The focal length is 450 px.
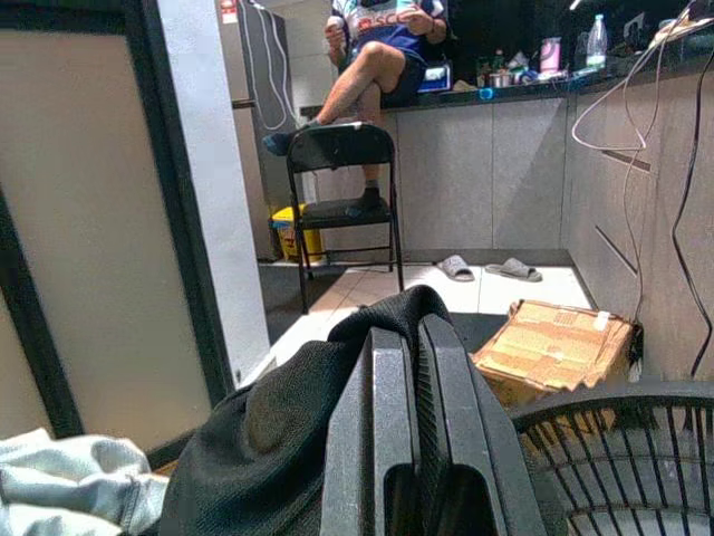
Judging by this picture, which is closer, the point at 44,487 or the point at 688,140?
the point at 44,487

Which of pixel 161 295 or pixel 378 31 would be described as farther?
pixel 378 31

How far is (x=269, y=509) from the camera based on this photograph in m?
0.104

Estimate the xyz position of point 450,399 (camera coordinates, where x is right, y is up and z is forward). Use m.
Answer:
(0.016, -0.024, 0.077)

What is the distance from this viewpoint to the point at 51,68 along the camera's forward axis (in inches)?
30.29

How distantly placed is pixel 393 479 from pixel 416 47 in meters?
1.957

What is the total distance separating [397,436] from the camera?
0.231ft

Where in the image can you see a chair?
(340, 184)

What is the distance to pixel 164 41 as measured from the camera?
874mm

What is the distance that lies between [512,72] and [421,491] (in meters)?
2.324

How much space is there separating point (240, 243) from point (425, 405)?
3.564 ft

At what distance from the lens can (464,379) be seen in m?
0.082

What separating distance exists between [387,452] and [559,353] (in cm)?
99.1

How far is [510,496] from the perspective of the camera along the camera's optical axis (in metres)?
0.065

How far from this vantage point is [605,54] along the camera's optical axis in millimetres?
1937

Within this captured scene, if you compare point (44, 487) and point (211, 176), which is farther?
point (211, 176)

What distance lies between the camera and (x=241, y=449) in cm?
12.0

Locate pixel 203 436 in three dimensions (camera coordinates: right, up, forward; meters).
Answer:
(-0.045, -0.051, 0.131)
